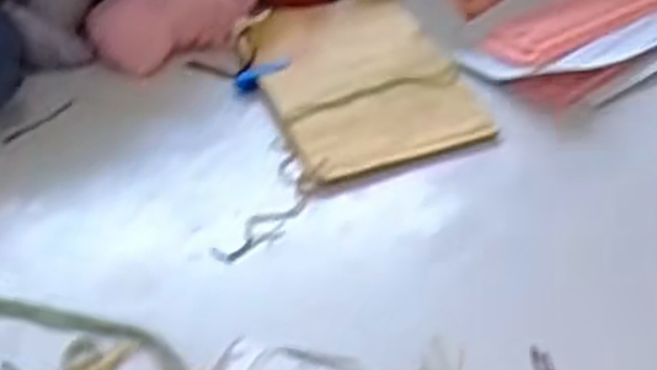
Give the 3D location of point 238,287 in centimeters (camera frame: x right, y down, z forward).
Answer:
(-5.7, 6.5, 60.5)

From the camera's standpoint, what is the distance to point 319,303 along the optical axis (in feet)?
1.94

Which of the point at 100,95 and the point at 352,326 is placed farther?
the point at 100,95

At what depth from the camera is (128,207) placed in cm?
67.1

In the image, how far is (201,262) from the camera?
2.044ft

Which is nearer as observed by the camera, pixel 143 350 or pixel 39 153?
pixel 143 350

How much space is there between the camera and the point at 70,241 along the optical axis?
0.65m

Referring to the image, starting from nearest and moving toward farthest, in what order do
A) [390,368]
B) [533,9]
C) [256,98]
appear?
1. [390,368]
2. [256,98]
3. [533,9]

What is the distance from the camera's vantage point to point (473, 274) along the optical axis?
0.61m

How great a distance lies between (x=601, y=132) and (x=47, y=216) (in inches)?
16.20

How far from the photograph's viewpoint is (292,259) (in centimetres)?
62.5

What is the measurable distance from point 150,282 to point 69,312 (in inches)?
2.07

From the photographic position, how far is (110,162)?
71.0cm

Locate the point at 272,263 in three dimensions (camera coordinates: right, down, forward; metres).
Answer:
(-0.037, 0.052, 0.622)

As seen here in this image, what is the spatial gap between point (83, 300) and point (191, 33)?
0.956ft

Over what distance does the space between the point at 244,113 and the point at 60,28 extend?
184 mm

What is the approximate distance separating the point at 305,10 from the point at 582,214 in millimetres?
305

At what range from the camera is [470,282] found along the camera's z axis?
0.60 meters

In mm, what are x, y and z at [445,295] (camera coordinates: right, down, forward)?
(74, 70, 594)

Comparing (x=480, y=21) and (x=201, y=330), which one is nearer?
(x=201, y=330)

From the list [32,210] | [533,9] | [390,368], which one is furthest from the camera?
[533,9]

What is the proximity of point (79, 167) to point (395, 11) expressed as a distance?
0.30 metres

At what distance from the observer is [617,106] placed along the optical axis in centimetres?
73.7
